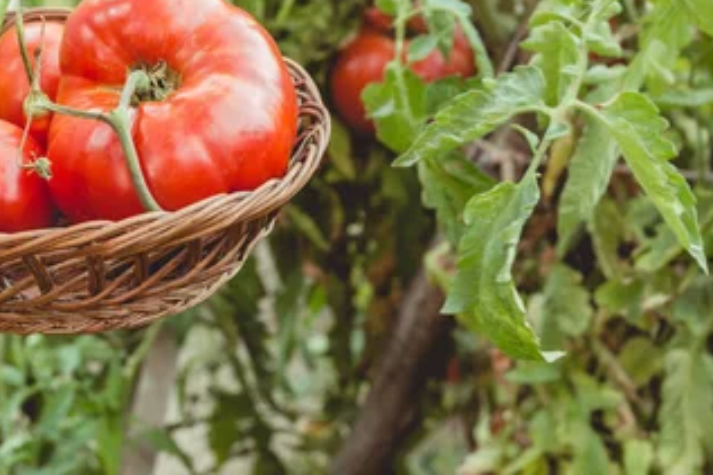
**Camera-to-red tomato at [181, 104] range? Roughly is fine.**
84 cm

